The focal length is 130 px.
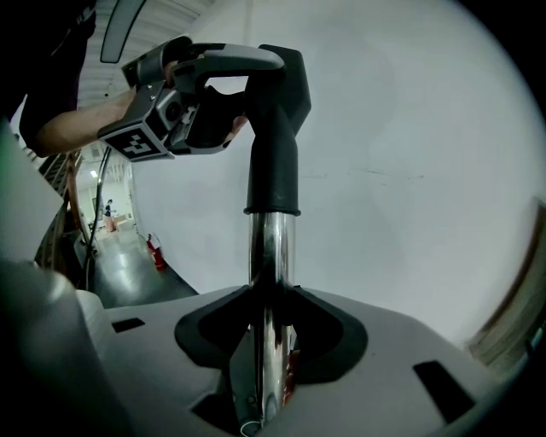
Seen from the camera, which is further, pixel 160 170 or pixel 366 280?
pixel 160 170

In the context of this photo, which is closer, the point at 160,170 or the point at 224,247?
the point at 224,247

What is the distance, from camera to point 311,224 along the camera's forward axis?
0.33 m

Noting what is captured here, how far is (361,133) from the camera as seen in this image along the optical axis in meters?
0.22

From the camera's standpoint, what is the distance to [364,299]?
0.30 metres

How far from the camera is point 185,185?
568 mm

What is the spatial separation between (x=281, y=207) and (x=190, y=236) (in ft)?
2.44

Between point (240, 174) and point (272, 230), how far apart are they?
14.02 inches

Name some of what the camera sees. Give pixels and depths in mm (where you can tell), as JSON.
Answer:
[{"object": "black flat nozzle", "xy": [275, 128], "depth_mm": 93}, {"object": "chrome vacuum wand", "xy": [271, 281]}]

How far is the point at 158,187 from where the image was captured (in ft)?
2.58

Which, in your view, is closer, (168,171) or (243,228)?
(243,228)

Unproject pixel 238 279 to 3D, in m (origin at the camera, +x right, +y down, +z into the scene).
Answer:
(-0.152, 0.269, 0.527)

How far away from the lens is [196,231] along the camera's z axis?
0.60m

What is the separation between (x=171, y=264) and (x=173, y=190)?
0.79m

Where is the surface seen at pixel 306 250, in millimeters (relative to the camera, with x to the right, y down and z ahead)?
(96, 91, 354)

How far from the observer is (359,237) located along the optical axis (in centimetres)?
27.9

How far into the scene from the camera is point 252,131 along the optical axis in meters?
0.34

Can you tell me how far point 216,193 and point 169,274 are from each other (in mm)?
1275
